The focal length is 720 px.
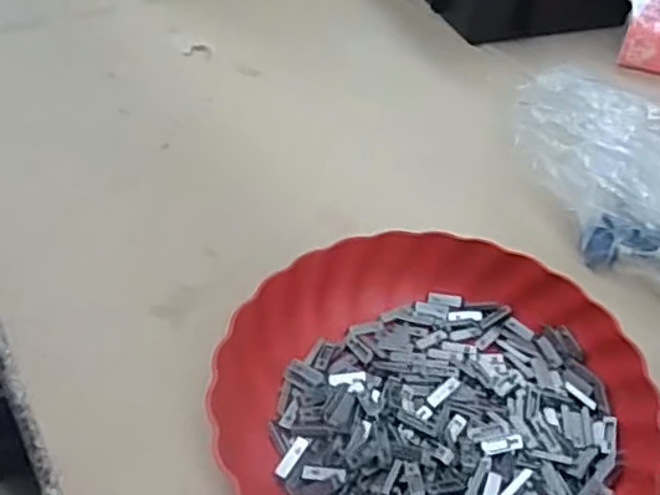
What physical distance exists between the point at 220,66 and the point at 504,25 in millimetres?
328

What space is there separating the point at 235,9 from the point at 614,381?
656mm

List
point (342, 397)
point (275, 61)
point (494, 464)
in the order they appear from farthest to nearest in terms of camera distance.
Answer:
point (275, 61) > point (342, 397) > point (494, 464)

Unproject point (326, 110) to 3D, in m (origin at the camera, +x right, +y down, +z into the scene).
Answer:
(-0.003, -0.136, 0.707)

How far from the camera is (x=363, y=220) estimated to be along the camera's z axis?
1.984 feet

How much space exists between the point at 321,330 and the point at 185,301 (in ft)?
0.321

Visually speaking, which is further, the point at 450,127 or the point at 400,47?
the point at 400,47

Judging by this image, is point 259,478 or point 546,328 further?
point 546,328

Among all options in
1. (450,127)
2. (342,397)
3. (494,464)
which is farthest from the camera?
(450,127)

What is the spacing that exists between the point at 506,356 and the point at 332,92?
362 mm

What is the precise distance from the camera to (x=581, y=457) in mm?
414

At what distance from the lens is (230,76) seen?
749mm

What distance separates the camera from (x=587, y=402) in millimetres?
444

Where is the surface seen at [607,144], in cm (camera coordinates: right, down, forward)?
(21.0, -7.7, 52.7)

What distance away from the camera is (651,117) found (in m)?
0.526

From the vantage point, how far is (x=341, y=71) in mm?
767

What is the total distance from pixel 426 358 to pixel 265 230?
0.597 feet

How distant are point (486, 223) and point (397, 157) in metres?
0.107

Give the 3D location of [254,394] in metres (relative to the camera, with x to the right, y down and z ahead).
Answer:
(-0.043, 0.085, 0.434)

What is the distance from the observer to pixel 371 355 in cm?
47.3

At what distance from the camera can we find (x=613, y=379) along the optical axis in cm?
43.4

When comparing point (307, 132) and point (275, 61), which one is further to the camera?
point (275, 61)

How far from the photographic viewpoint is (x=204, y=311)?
0.508 meters
